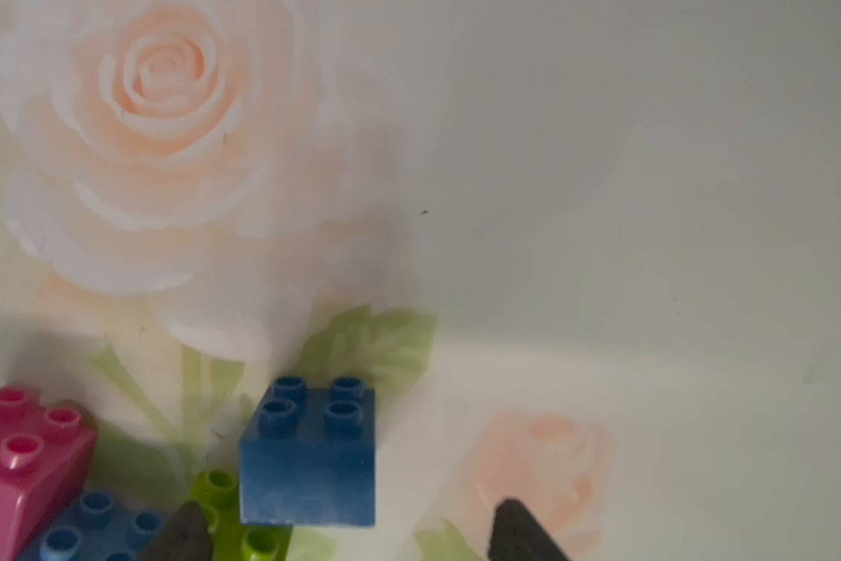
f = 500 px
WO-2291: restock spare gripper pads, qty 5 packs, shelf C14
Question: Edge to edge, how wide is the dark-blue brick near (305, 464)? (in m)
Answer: Looks like 0.032 m.

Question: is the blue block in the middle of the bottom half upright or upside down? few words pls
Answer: Upright, studs up

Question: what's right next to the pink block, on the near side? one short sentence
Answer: A blue block with round studs is right next to the pink block.

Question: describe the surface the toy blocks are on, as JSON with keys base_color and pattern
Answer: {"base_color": "white", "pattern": "floral, peach roses with green leaves"}

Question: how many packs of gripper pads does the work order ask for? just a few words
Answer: 5 packs

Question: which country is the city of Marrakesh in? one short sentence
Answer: Marrakesh is in Morocco.

